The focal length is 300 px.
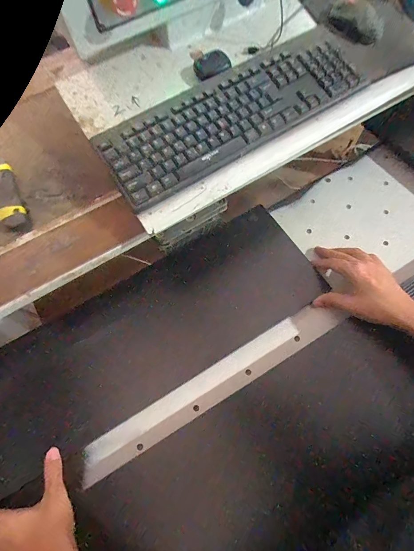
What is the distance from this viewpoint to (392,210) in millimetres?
598

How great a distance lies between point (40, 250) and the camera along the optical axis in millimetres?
456

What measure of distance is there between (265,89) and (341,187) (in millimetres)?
259

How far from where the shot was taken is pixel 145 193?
422 millimetres

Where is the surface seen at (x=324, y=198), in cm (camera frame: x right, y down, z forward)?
(24.1, -15.8, 61.4)

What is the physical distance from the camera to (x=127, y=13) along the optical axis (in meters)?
0.41

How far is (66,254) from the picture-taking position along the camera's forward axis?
458 mm

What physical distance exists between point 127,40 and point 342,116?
0.38 m

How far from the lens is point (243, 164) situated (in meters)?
0.45

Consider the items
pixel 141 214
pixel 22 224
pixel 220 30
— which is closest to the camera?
pixel 141 214

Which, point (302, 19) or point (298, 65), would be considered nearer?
point (298, 65)

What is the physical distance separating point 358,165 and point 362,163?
0.42 inches

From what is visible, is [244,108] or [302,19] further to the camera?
[302,19]

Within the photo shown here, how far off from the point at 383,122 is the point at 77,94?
65.7cm

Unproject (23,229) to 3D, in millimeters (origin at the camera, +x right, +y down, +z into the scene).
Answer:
(-287, -73, 469)

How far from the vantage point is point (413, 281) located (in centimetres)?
49.8

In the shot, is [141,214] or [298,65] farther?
[298,65]

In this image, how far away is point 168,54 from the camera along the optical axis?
0.51 meters

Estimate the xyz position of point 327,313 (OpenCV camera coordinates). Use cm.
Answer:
(20.1, 6.4, 49.9)

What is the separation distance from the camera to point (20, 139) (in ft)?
1.77

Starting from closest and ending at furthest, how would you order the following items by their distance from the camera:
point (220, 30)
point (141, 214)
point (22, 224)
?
point (141, 214), point (22, 224), point (220, 30)

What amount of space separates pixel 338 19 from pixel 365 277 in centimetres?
44.1

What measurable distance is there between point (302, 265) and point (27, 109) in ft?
2.00
